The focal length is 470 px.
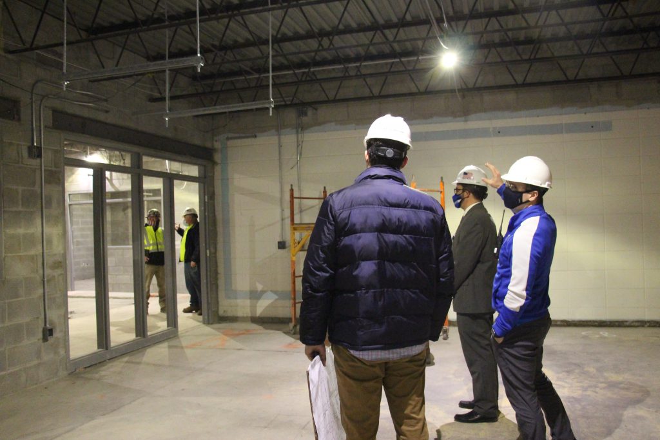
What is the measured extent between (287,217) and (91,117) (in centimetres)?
314

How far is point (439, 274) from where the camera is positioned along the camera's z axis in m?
2.00

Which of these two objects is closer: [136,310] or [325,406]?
[325,406]

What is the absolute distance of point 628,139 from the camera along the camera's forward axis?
251 inches

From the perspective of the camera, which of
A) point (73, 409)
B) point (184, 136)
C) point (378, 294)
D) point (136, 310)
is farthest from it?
point (184, 136)

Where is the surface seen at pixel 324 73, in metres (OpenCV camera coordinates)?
(-0.08, -2.26, 7.27)

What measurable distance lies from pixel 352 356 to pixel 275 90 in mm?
6336

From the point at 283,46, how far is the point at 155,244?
3.65m

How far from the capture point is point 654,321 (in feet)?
20.6

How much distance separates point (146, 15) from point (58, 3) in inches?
34.8

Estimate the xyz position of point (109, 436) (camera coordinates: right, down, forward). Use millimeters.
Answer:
(-1570, 1540, 3355)

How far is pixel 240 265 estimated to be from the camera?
7598 millimetres

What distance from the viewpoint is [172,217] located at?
6395mm

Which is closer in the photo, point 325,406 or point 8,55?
point 325,406

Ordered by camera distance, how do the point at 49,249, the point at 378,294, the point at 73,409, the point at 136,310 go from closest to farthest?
1. the point at 378,294
2. the point at 73,409
3. the point at 49,249
4. the point at 136,310

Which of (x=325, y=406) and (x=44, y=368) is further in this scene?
(x=44, y=368)

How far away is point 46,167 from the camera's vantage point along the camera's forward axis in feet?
15.3

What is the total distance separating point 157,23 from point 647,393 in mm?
6179

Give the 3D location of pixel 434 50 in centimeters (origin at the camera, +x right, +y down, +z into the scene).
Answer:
(139, -225, 627)

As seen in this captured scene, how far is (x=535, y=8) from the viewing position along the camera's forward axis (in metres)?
5.21

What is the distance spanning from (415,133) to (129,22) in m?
4.03

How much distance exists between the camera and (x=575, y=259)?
6.48 meters

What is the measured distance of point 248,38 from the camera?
6113 millimetres
